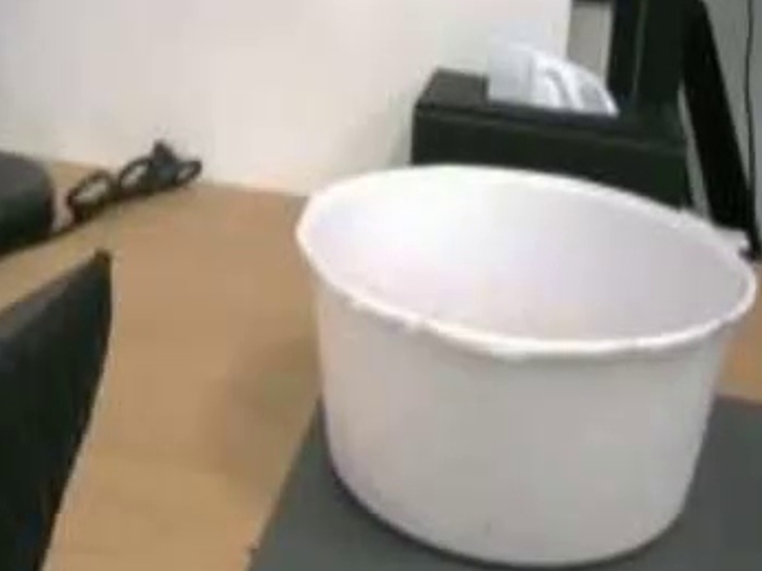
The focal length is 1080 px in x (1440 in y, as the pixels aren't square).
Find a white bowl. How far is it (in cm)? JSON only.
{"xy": [523, 356], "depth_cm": 43.8}
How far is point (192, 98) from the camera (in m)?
0.928
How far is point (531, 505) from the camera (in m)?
0.469
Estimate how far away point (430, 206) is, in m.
0.626
